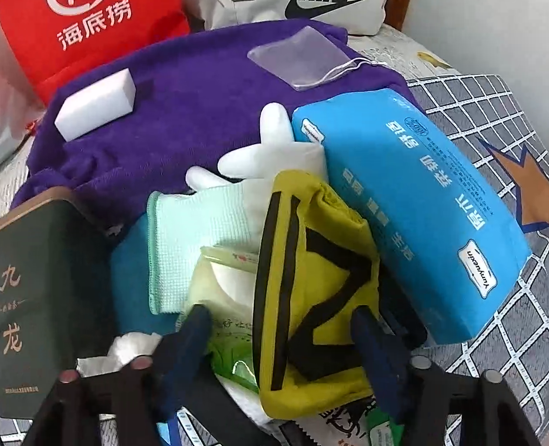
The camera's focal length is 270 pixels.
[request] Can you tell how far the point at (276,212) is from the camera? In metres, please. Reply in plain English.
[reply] The point at (276,212) is at a depth of 0.107 metres.
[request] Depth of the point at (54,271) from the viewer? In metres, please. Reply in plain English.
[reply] Measured from the camera, the point at (54,271) is 0.093 metres away.
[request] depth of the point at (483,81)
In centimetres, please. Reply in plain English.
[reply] In camera coordinates, the point at (483,81) has a depth of 27.1 centimetres.
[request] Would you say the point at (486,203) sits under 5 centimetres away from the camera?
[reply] no
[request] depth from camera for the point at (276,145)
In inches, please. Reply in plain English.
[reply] The point at (276,145) lies at roughly 6.0 inches from the camera.
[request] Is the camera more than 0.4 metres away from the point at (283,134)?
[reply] no
